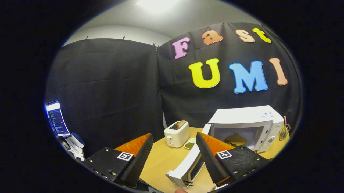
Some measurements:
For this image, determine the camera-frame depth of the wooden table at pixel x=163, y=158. approx. 431 millimeters
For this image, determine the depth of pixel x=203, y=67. approx. 796 millimeters
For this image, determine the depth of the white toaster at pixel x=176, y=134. approx. 508 millimeters
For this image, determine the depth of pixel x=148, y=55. approx. 1020 millimeters
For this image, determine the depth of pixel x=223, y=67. approx. 664 millimeters
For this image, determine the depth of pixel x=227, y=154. approx. 62 millimeters
